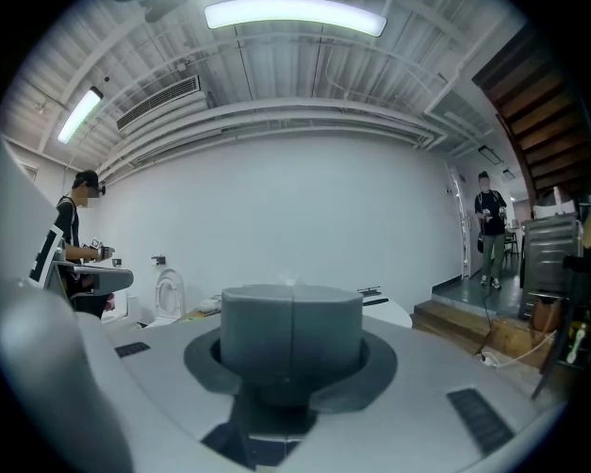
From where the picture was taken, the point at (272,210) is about 1.49 m away.
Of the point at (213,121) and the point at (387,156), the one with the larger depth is the point at (387,156).
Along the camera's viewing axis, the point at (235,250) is 1.43 m out.
